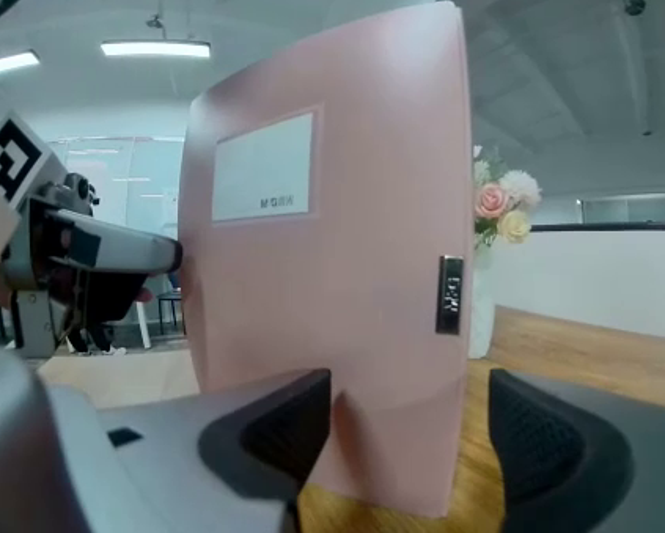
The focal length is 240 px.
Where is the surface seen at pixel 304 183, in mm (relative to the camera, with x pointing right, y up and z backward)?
(-16, 44, -125)

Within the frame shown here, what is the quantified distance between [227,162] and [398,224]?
0.132 metres

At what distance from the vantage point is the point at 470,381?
0.256m

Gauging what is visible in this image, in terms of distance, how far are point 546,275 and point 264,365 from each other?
605 mm

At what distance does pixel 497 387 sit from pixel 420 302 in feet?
0.154

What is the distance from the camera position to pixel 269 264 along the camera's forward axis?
14.4 centimetres

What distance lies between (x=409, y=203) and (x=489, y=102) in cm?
471.1

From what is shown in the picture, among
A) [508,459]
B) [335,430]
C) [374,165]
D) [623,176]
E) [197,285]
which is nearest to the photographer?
[508,459]

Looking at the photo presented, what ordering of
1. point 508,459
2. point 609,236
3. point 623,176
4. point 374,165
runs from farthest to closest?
point 623,176 > point 609,236 > point 374,165 > point 508,459

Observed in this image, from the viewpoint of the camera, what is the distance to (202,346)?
0.206 meters

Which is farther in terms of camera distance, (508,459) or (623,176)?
(623,176)

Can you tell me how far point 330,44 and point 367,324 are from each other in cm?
15.9

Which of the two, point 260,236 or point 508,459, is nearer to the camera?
point 508,459

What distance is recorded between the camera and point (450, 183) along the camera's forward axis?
86mm

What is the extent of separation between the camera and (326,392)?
3.60 inches

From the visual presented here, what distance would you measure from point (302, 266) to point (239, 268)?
5.4 cm

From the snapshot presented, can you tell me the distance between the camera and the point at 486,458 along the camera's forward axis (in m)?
0.142

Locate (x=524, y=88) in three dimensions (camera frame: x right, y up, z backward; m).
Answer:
(2.779, 2.858, -2.298)

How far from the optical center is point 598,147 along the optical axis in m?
2.476

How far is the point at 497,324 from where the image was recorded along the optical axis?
1.381ft

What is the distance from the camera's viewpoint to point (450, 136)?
0.083 m

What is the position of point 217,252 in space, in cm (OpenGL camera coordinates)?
(-8.3, 0.9, -17.3)

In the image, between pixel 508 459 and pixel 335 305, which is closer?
pixel 508 459
